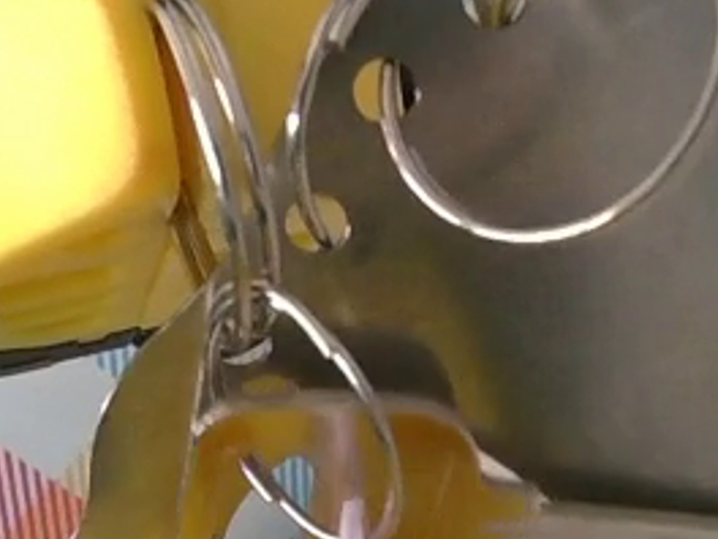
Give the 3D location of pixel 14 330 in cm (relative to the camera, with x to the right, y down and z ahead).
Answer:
(-2.8, 0.5, 8.7)

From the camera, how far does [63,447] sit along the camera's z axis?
0.74m

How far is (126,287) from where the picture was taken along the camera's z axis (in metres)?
0.08

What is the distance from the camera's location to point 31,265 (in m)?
0.07

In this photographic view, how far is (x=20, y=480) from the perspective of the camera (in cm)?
73.7

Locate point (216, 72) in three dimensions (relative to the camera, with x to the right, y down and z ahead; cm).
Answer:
(-0.9, -1.2, 6.6)

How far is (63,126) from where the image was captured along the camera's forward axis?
0.07m

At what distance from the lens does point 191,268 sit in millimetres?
80

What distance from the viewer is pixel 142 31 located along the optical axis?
0.07 m

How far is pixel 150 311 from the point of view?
8.7 cm

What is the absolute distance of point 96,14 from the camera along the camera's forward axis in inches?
2.62
